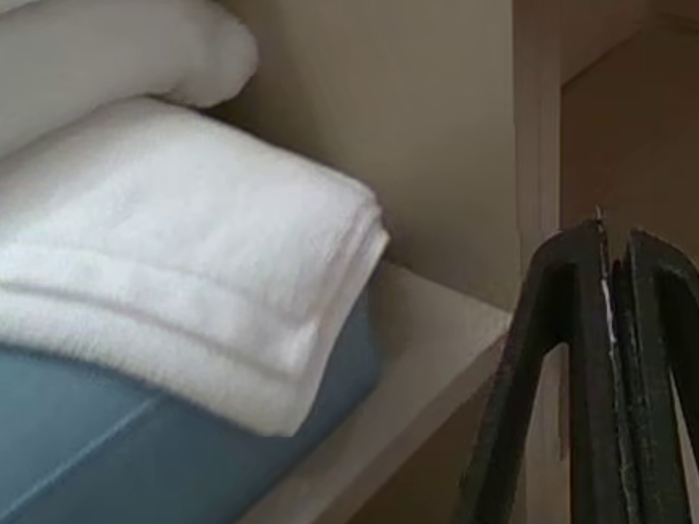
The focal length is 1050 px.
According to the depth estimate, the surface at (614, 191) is 52.4 inches from the camera.
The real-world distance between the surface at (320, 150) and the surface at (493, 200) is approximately 4.3 inches.
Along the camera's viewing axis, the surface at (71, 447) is 14.6 inches out.
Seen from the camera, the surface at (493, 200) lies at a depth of 19.3 inches.
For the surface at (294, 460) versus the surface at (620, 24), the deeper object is the surface at (620, 24).
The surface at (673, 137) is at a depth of 56.0 inches.
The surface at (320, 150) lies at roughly 21.9 inches from the camera.
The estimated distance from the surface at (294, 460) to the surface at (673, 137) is 43.8 inches.
